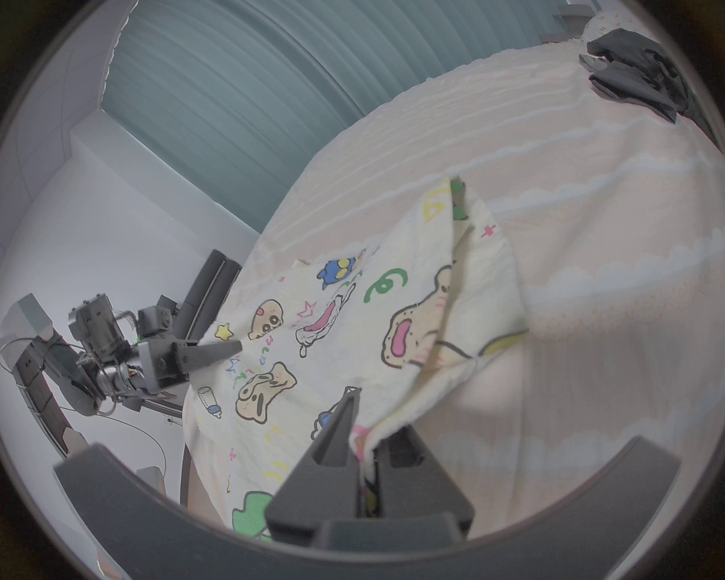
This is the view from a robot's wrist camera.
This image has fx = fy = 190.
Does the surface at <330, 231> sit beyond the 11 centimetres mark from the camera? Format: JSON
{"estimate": true}
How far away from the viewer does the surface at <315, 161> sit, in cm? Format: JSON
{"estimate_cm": 84.8}
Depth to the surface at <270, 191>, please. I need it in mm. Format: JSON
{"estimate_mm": 1630}
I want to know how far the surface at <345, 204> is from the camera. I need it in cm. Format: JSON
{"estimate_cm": 28.7}
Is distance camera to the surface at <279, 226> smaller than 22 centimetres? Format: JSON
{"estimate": false}
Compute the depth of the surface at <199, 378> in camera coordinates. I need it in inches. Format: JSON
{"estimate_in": 6.4}
